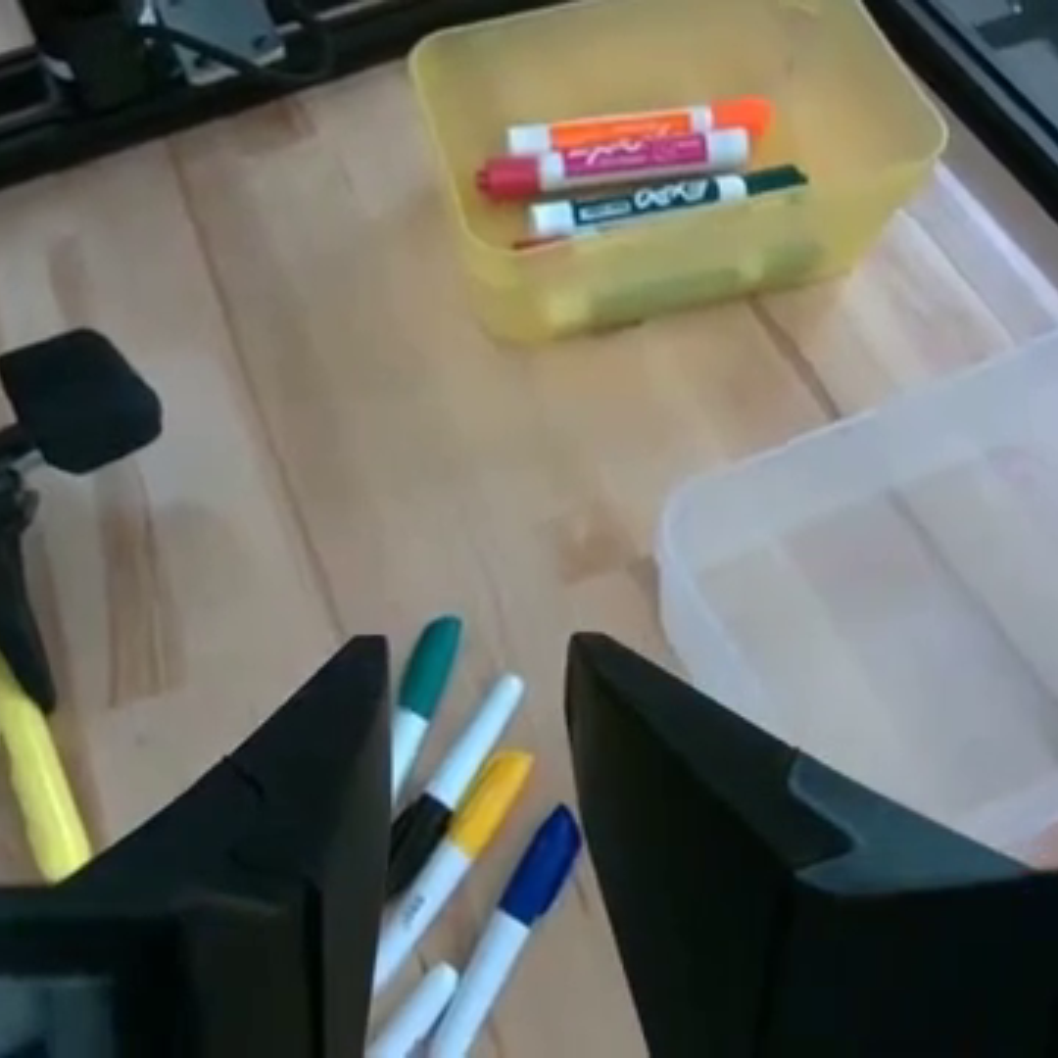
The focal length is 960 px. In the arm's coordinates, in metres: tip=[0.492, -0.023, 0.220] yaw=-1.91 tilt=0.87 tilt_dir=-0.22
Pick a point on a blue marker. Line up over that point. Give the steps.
Blue marker: at (545, 868)
Spot straight below the gripper: (535, 915)
Error right in the picture ≈ 0.004 m
Error up in the picture ≈ 0.014 m
Picture right, in the arm's axes = (cos(yaw), sin(yaw)) = (cos(-1.91), sin(-1.91)) = (-0.333, -0.943)
Picture up, in the arm's axes = (-sin(yaw), cos(yaw)) = (0.943, -0.333)
Move = error right · picture right + error up · picture up = 0.004 · (-0.333, -0.943) + 0.014 · (0.943, -0.333) = (0.012, -0.008) m
Target = tip + move = (0.492, -0.023) + (0.012, -0.008) = (0.504, -0.031) m
Distance to move = √(0.012² + (-0.008)²) = 0.014 m
Lined up to begin with (within 0.02 m)? 0.014 < 0.02, so yes
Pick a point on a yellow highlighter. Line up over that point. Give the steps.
Yellow highlighter: at (42, 789)
Spot straight below the gripper: (535, 915)
Error right in the picture ≈ -0.163 m
Error up in the picture ≈ 0.040 m
Picture right, in the arm's axes = (cos(yaw), sin(yaw)) = (cos(-1.91), sin(-1.91)) = (-0.333, -0.943)
Picture up, in the arm's axes = (-sin(yaw), cos(yaw)) = (0.943, -0.333)
Move = error right · picture right + error up · picture up = -0.163 · (-0.333, -0.943) + 0.040 · (0.943, -0.333) = (0.092, 0.140) m
Target = tip + move = (0.492, -0.023) + (0.092, 0.140) = (0.584, 0.117) m
Distance to move = √(0.092² + 0.140²) = 0.168 m
Lined up to begin with (within 0.02 m)? 0.168 ≥ 0.02, so no
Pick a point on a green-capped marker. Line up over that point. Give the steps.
Green-capped marker: at (433, 656)
Spot straight below the gripper: (535, 915)
Error right in the picture ≈ -0.030 m
Error up in the picture ≈ 0.086 m
Picture right, in the arm's axes = (cos(yaw), sin(yaw)) = (cos(-1.91), sin(-1.91)) = (-0.333, -0.943)
Picture up, in the arm's axes = (-sin(yaw), cos(yaw)) = (0.943, -0.333)
Move = error right · picture right + error up · picture up = -0.030 · (-0.333, -0.943) + 0.086 · (0.943, -0.333) = (0.091, 0.000) m
Target = tip + move = (0.492, -0.023) + (0.091, 0.000) = (0.583, -0.023) m
Distance to move = √(0.091² + 0.000²) = 0.091 m
Lined up to begin with (within 0.02 m)? 0.091 ≥ 0.02, so no
